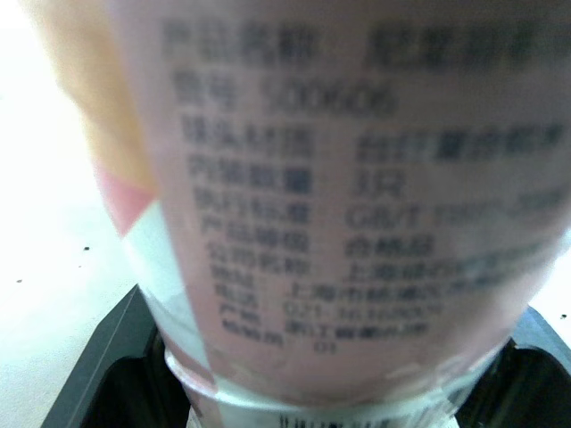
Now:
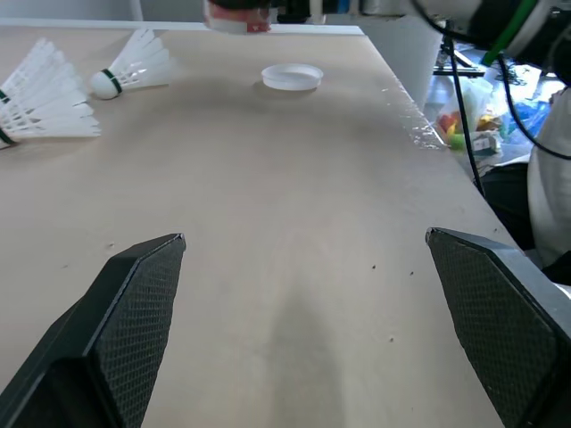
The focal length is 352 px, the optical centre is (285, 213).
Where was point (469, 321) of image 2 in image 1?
on the gripper
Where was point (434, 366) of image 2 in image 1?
out of view
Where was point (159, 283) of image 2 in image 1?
on the gripper
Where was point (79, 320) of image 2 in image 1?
on the gripper
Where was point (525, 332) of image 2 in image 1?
on the gripper
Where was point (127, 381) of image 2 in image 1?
on the gripper
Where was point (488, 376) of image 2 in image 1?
on the gripper
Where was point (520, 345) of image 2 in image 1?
on the gripper
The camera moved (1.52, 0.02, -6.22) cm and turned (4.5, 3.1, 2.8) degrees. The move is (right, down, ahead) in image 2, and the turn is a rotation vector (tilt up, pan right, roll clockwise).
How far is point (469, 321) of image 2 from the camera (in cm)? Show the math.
In image 1: it moves with the camera, so can't triangulate
Depth by eye ≈ 8.0 cm
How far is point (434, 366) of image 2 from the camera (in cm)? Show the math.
In image 1: out of view, so can't triangulate
Depth by eye ≈ 12.6 cm
